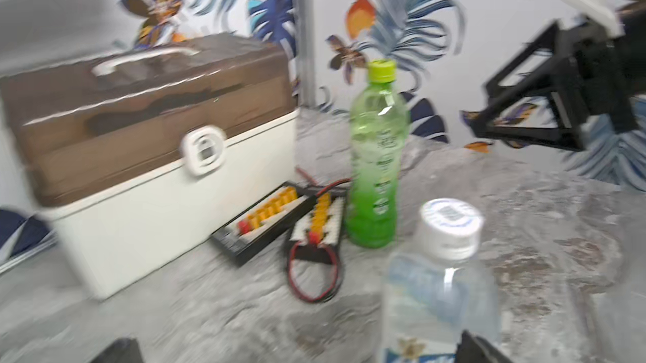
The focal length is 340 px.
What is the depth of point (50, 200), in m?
0.309
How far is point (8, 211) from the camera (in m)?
0.451
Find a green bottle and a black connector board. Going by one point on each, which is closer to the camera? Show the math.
Green bottle: pixel (380, 114), depth ~ 36.0 cm
Black connector board: pixel (269, 217), depth ~ 45.9 cm
Compare the depths: 36.0 < 45.9
Closer: green bottle
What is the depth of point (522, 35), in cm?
58.7
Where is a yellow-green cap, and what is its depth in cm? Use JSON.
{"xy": [383, 66], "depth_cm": 34.7}
